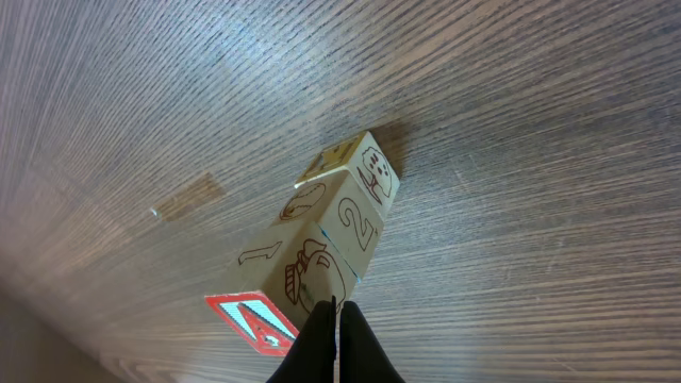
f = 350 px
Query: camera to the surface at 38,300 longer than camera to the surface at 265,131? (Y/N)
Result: Y.
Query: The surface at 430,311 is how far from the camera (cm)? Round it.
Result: 21 cm.
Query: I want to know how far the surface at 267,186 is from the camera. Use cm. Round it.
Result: 20 cm.
